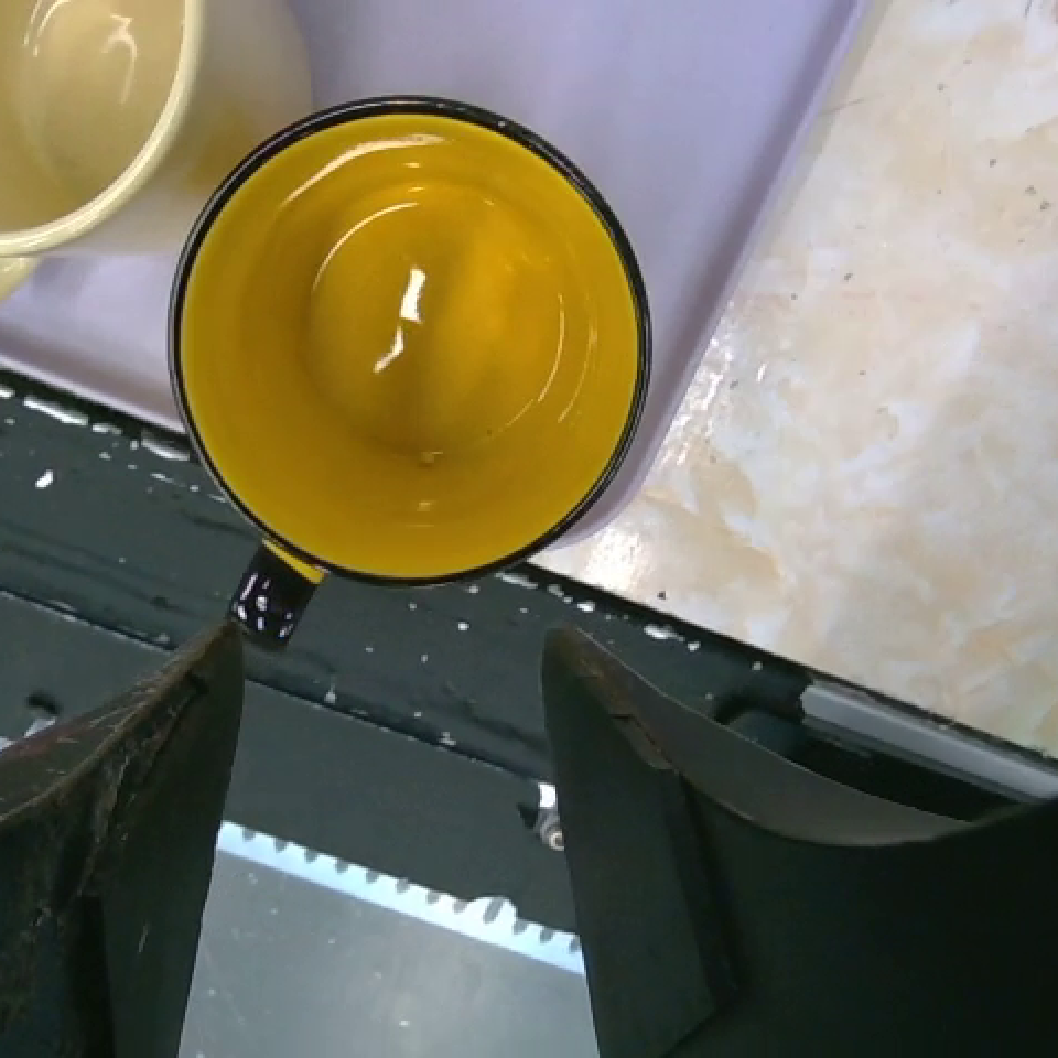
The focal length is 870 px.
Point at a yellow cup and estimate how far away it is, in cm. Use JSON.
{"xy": [413, 329], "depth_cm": 23.1}
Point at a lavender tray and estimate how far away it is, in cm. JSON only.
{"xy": [684, 100], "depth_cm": 21.6}
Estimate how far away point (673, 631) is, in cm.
26.0
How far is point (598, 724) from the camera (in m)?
0.109
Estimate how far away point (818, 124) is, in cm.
21.8
